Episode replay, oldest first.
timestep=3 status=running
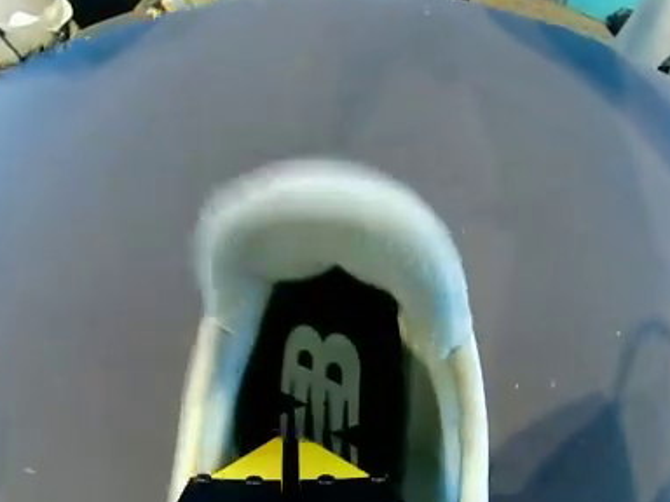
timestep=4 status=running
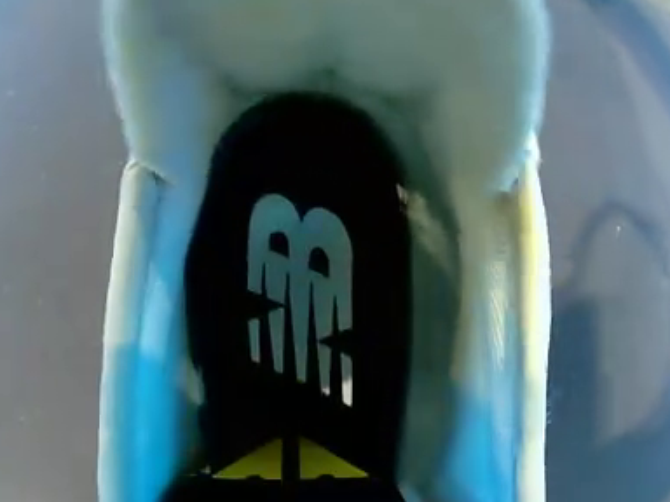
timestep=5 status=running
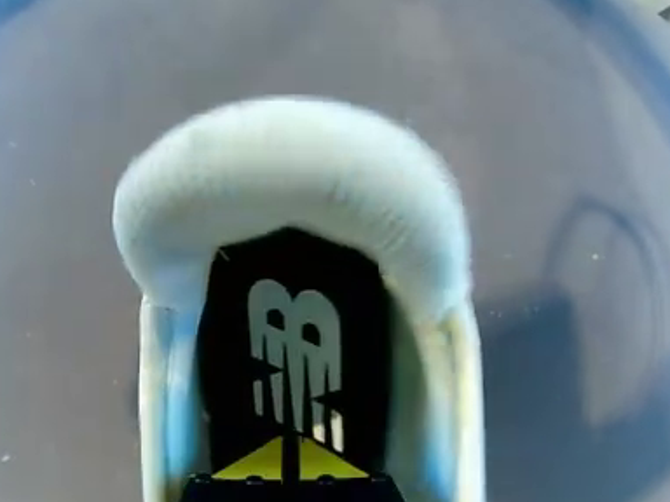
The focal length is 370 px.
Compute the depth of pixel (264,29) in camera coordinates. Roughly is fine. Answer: 17 cm.
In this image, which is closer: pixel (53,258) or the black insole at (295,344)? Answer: The black insole at (295,344).
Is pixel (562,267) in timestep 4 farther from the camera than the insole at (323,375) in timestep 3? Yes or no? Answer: Yes.
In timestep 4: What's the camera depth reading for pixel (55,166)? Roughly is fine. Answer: 13 cm.
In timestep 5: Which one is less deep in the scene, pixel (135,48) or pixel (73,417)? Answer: Pixel (73,417).
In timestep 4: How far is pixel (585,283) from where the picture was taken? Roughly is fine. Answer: 14 cm.
